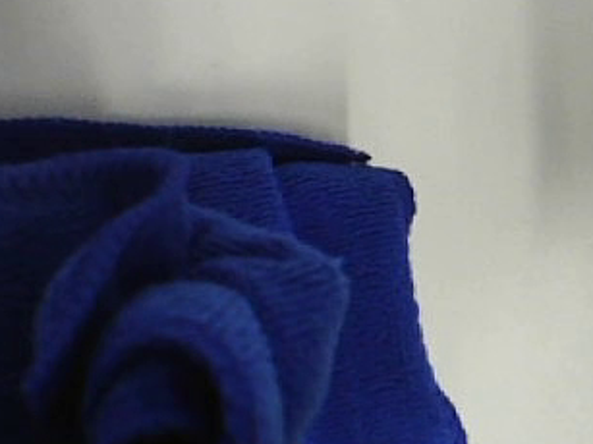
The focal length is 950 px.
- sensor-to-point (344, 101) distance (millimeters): 226
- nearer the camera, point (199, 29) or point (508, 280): point (199, 29)
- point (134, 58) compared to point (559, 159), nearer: point (134, 58)
